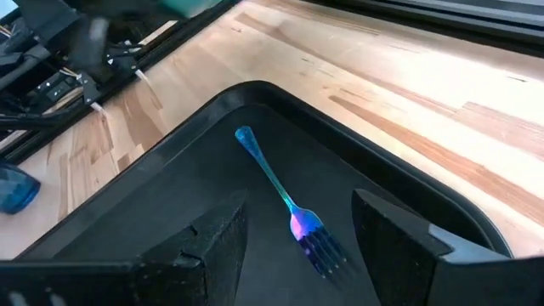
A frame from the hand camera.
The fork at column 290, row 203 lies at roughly 25.5 centimeters from the camera.
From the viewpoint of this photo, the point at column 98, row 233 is 32.9 centimeters away.
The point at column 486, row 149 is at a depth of 21.9 centimeters.
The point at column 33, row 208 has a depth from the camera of 42.4 centimeters.
